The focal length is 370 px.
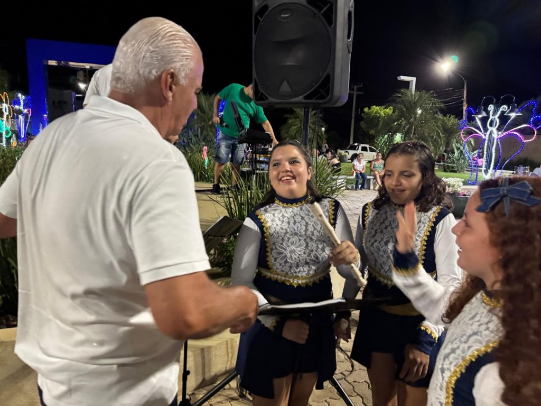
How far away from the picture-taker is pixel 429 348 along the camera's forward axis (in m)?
1.59

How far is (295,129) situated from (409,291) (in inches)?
1350

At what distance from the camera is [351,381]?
8.52 feet

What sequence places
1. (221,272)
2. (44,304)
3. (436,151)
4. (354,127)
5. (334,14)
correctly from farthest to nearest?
(354,127) → (436,151) → (221,272) → (334,14) → (44,304)

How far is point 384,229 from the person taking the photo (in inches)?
69.4

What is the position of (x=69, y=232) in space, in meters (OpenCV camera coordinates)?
(-0.44, 0.06, 0.82)

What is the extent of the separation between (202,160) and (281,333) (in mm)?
8512

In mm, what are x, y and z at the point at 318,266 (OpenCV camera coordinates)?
(219, 289, 1693)

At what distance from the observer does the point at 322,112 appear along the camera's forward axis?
3570mm

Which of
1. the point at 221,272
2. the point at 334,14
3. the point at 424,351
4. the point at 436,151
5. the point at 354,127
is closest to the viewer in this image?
the point at 424,351

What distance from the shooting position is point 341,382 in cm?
257

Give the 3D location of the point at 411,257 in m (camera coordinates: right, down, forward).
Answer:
(0.50, 0.19, 1.33)

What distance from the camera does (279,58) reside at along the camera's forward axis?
219 centimetres

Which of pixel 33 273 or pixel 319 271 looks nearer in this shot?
pixel 33 273

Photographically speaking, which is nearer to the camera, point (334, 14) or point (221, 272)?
point (334, 14)

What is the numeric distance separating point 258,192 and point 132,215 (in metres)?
2.94

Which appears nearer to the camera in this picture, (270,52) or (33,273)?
(33,273)

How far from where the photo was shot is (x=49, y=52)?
1442 cm

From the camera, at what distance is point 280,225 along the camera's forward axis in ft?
5.52

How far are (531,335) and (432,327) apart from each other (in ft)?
2.60

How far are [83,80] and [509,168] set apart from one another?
29702mm

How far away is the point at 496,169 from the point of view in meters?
15.2

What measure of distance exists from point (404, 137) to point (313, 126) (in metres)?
22.9
